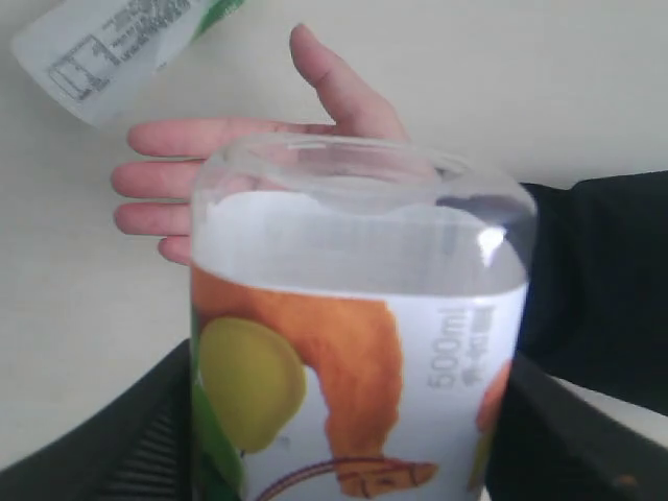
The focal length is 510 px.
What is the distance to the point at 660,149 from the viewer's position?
33.3 cm

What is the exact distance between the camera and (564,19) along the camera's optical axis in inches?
13.06

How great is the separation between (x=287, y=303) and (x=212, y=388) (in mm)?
23

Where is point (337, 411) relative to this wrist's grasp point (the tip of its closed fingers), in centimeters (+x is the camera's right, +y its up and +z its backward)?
(-0.1, 0.5, 3.8)

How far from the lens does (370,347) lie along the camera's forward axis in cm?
7.9

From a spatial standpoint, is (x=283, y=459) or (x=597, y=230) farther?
(x=597, y=230)

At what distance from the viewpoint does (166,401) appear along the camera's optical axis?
89 mm

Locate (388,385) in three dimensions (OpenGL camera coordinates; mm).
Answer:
(9, -24, -81)

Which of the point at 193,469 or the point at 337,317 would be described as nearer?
the point at 337,317

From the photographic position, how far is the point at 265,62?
33.2 centimetres

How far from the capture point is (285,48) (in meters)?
0.33

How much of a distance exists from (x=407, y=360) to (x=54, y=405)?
331 millimetres

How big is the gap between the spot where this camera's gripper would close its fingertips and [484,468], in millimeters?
38

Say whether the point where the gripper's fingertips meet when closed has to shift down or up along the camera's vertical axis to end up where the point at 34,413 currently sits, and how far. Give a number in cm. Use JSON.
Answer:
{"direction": "down", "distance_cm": 8.4}

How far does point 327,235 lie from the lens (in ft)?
0.26

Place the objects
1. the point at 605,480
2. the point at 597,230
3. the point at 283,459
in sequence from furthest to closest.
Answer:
1. the point at 597,230
2. the point at 283,459
3. the point at 605,480

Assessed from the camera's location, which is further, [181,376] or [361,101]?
[361,101]

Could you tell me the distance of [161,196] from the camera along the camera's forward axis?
0.23 metres

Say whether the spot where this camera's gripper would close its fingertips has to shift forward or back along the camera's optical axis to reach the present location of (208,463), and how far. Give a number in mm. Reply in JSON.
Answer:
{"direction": "back", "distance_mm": 28}

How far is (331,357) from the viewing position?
3.14 inches

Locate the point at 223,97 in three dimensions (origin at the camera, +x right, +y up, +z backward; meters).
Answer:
(-0.070, 0.086, -0.332)

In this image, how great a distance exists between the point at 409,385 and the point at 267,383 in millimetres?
22

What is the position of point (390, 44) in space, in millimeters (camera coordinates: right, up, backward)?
(38, 120, -332)

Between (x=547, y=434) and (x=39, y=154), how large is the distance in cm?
34.6

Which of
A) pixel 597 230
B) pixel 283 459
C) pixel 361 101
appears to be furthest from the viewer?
pixel 597 230

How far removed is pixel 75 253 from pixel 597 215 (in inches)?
12.03

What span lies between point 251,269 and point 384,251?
2.1cm
